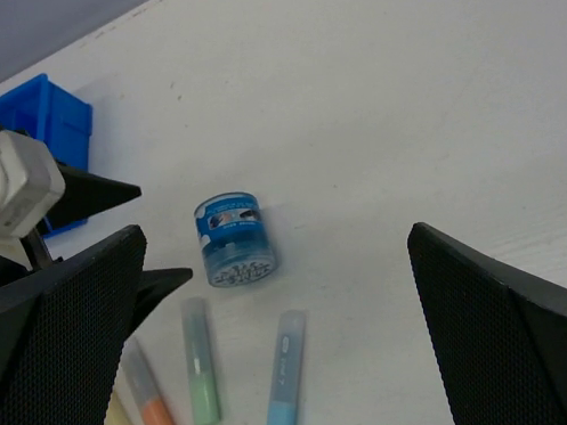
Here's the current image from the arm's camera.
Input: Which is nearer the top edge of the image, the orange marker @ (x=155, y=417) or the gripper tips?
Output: the gripper tips
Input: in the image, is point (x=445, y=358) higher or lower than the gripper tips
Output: lower
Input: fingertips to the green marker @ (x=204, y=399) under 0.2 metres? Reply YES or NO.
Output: NO
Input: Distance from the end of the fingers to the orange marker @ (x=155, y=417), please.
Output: 36.0 centimetres
